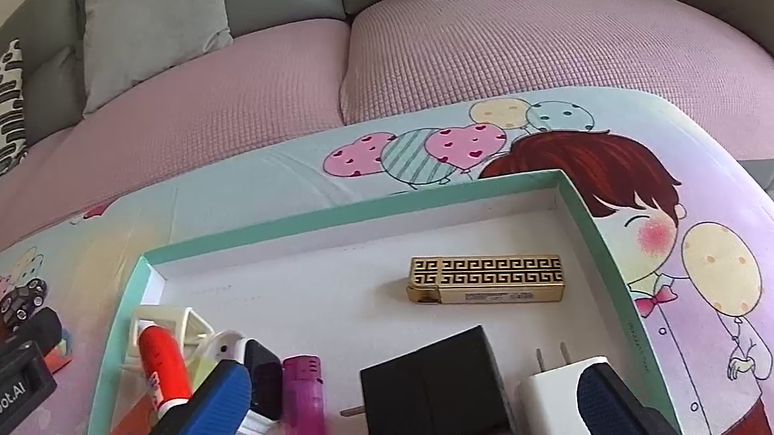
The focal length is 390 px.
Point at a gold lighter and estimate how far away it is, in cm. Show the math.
Position in the image: (451, 280)
Edges: (407, 281), (563, 278)
Size in pixels = sqrt((563 - 407)^2 + (281 - 278)^2) = 156 px
True size ≈ 8.0 cm
Distance from the camera = focal length * true size / size in pixels = 390 * 8.0 / 156 = 20.0 cm
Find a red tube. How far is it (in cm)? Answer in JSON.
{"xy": [163, 363], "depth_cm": 14.9}
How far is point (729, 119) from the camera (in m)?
0.404
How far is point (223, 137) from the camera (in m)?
0.412
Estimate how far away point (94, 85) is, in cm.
60.4
